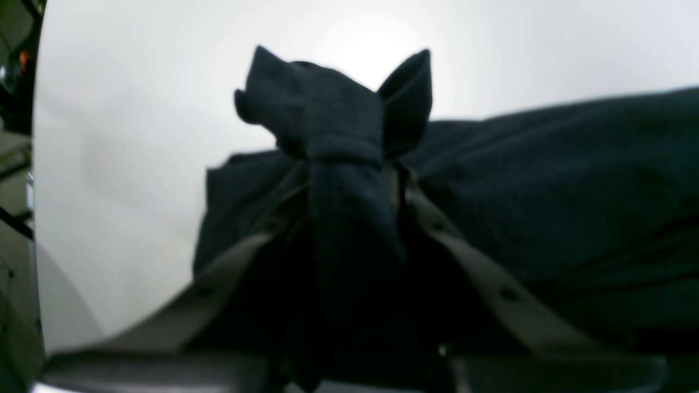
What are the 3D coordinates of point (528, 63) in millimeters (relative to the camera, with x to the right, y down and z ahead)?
(104, -81, 176)

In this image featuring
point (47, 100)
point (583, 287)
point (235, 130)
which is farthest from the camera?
point (47, 100)

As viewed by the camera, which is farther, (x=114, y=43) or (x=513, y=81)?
(x=114, y=43)

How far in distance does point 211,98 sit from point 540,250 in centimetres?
26.0

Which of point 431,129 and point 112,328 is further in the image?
point 112,328

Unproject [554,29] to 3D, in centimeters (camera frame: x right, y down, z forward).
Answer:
(11.8, -10.1, 17.4)

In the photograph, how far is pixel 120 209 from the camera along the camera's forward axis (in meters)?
0.269

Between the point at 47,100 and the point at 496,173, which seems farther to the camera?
the point at 47,100

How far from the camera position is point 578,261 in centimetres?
14.5

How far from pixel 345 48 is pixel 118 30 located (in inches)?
10.32

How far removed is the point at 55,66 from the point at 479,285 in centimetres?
49.3

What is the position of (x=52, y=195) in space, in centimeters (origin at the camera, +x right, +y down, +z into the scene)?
(-31.9, -0.5, 30.7)

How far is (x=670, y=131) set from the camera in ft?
0.456

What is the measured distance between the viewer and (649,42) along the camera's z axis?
0.522ft

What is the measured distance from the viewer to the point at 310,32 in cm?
22.4

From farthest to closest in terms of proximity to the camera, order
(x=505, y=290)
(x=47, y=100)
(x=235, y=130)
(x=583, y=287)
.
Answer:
(x=47, y=100)
(x=235, y=130)
(x=583, y=287)
(x=505, y=290)

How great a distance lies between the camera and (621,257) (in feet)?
0.460

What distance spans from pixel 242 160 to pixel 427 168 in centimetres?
13.3

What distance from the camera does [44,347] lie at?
0.286 meters

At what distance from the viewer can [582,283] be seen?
14.3 cm

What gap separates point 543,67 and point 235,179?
0.684 ft

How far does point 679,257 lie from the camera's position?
134 millimetres

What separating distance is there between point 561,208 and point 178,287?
0.271 metres
